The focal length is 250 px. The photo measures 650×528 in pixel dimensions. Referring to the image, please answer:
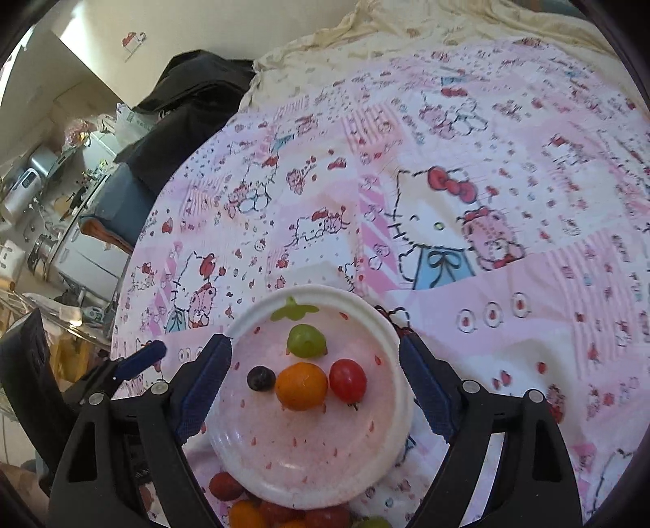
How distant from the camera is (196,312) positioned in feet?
0.928

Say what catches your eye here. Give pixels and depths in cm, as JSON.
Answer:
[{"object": "Hello Kitty bed cover", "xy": [488, 203], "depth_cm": 17.7}, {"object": "green grape", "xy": [306, 340], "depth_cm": 20.0}, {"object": "orange tomato", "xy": [302, 386], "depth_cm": 17.1}, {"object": "red tomato", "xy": [347, 380], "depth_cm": 17.1}, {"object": "dark grape", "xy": [261, 378], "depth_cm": 20.9}, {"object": "pink strawberry-print plate", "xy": [390, 406], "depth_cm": 15.7}]

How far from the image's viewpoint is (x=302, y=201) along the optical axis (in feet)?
1.032

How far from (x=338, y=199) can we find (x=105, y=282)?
2.612 meters

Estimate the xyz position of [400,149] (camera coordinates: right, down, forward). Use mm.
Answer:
(102, -144, 262)

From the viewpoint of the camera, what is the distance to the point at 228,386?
228 millimetres

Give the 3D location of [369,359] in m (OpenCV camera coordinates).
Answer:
(0.043, 0.072, 0.188)

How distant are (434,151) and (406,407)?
25.3 centimetres

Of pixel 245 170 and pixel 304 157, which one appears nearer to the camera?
pixel 304 157

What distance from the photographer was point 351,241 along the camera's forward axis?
237 millimetres

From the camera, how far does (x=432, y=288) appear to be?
177mm

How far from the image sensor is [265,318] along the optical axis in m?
0.243

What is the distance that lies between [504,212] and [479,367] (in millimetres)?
130

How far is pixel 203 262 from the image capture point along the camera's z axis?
13.40 inches

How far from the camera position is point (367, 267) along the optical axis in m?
0.200

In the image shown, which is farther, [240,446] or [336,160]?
[336,160]

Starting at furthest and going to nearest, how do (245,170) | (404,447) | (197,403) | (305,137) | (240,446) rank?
(245,170) → (305,137) → (240,446) → (404,447) → (197,403)

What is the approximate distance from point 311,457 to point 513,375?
0.169m
